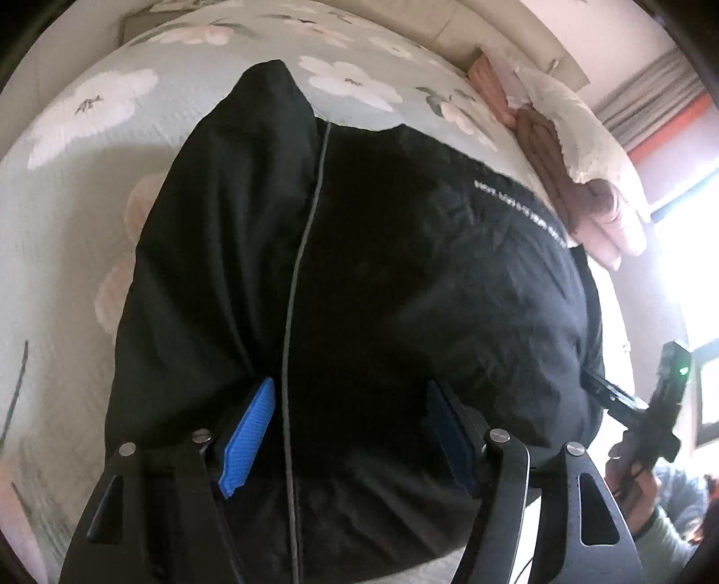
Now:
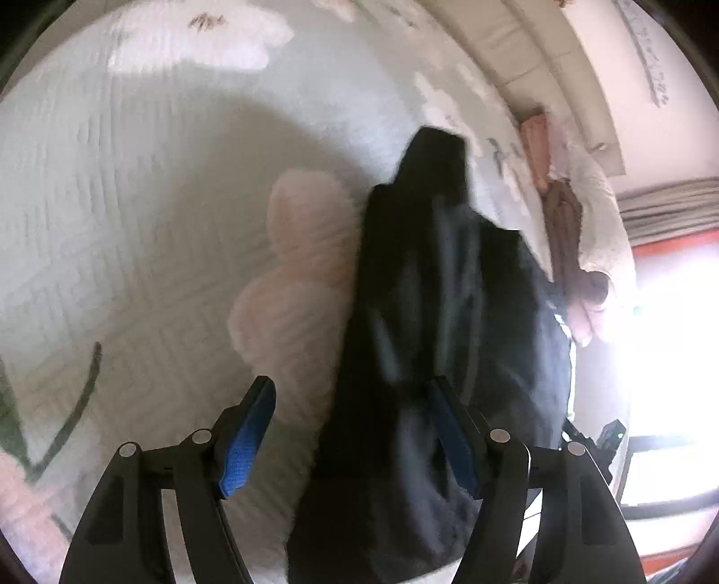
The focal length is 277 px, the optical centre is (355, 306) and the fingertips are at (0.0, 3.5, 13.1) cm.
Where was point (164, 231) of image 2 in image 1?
[59, 253]
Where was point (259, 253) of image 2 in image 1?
[121, 244]
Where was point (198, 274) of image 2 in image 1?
[79, 274]
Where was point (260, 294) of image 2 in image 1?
[118, 275]
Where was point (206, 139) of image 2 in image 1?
[84, 185]
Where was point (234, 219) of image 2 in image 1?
[101, 228]
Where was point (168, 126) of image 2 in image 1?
[61, 188]
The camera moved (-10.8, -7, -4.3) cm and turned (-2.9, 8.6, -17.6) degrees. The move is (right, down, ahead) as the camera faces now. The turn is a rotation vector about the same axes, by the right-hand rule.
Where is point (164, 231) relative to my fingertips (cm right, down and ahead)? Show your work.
Match in image 1: (59, 253)
Lens distortion: too large to triangulate
Estimated depth ≈ 11.7 cm
Right of the camera ≈ -10.1 cm
Down from the camera ≈ -4.0 cm
Offset = (right, down, depth) - fingertips = (-10.1, -4.0, 11.7) - (0.0, 3.5, 13.1) = (-10.1, -7.5, -1.4) cm
Between the fingers? no
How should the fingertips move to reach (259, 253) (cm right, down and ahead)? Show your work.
Match in image 1: (121, 244)
Lens distortion: too large to triangulate
Estimated depth ≈ 15.2 cm
Right of the camera ≈ -5.6 cm
Down from the camera ≈ -3.1 cm
Offset = (right, down, depth) - fingertips = (-5.6, -3.1, 15.2) - (0.0, 3.5, 13.1) = (-5.6, -6.6, 2.1) cm
Between the fingers? no
